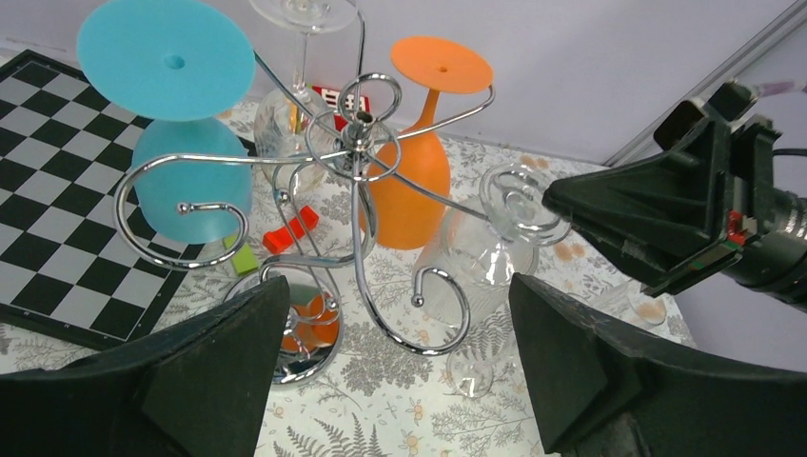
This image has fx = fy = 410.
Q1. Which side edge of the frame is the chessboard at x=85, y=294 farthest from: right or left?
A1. Right

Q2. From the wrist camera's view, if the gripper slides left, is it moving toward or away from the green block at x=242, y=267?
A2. Toward

